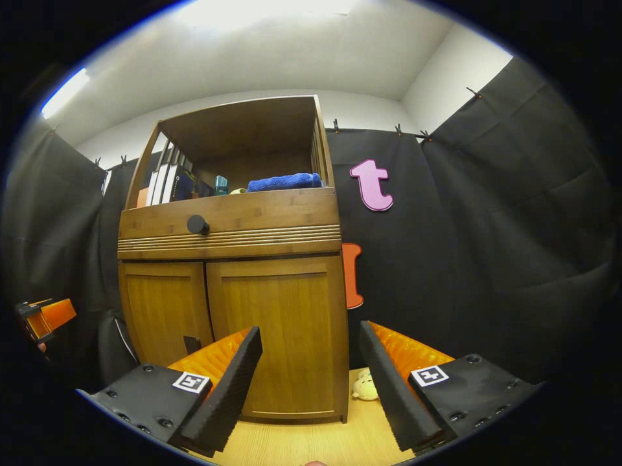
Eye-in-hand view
The blue towel near 284,182 lies at roughly 47 centimetres from the camera.
The estimated depth of the small plush toy near 364,386 from the camera is 56 centimetres.
Given the point at 337,292 and the point at 346,87, the farther one from the lens is the point at 346,87.
Judging by eye, the point at 346,197 is 92 centimetres from the camera.
The segment joining the small plush toy near 364,386 and the blue towel near 284,182 has a length of 84 centimetres.
